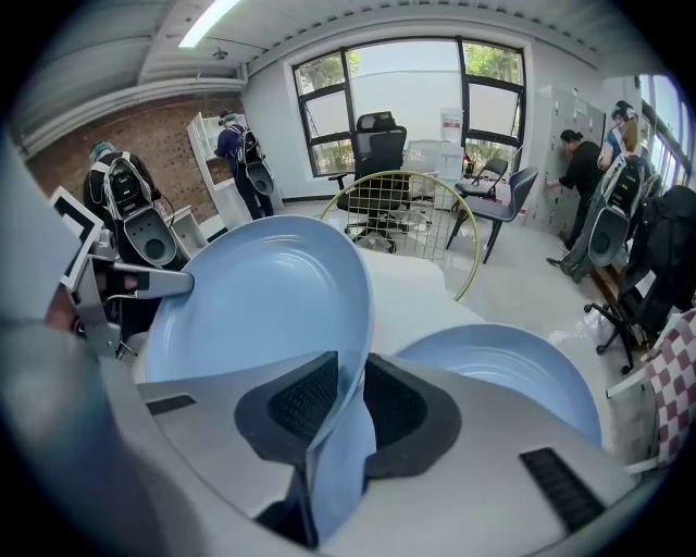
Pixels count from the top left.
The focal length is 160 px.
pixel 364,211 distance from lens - 4 feet.
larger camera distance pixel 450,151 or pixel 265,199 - Pixel 265,199.
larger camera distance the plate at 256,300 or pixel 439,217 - Pixel 439,217.
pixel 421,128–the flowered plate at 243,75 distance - No flowered plate visible.
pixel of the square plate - No square plate in view.
